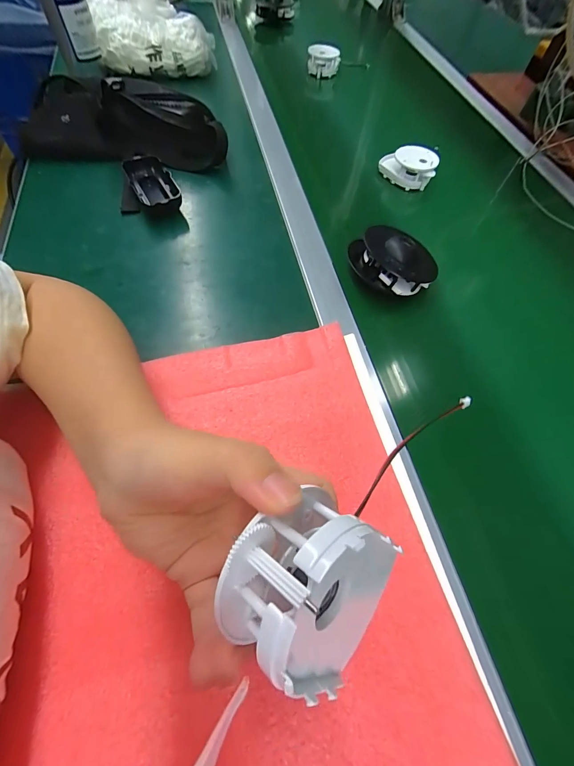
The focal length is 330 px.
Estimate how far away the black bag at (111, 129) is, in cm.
51.1
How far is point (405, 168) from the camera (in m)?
0.48
